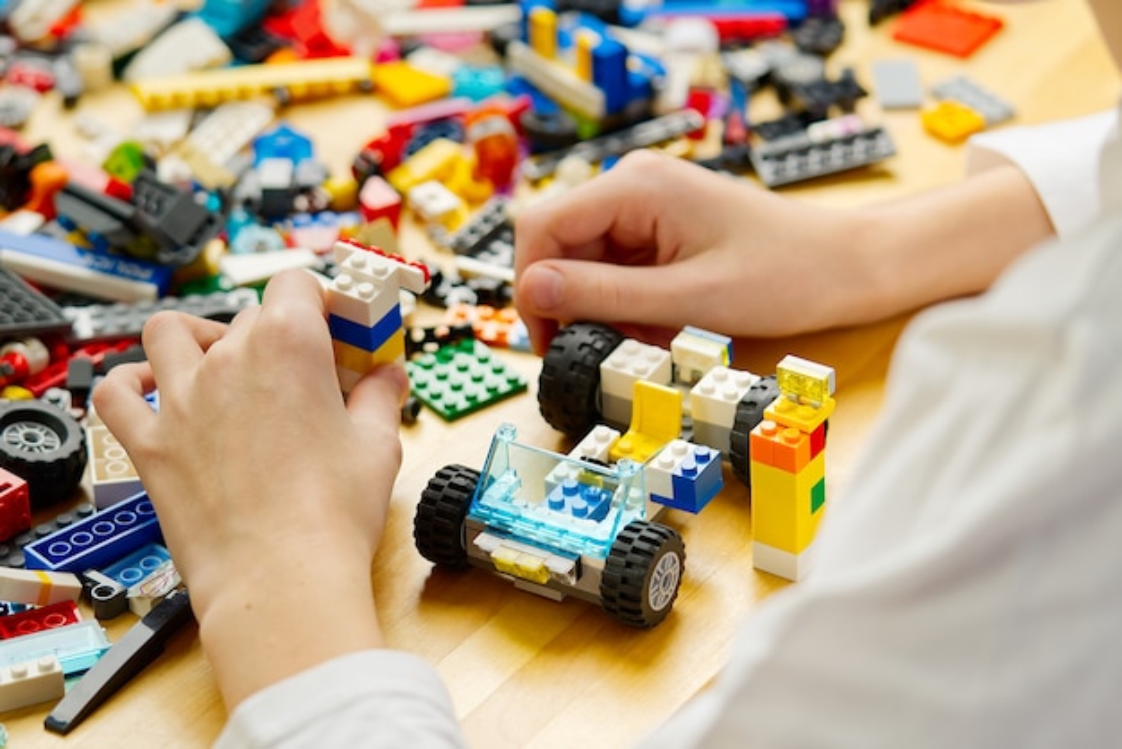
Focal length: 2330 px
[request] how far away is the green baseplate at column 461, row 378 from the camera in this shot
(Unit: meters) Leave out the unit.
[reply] 0.68
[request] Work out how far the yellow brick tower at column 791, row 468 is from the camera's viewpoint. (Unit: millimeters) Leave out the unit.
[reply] 591
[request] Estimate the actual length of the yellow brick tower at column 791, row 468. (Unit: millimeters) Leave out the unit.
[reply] 55
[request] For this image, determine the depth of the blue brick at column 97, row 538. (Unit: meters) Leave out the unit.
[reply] 0.62
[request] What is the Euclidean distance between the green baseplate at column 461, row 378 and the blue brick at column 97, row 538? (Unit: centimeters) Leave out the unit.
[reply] 12
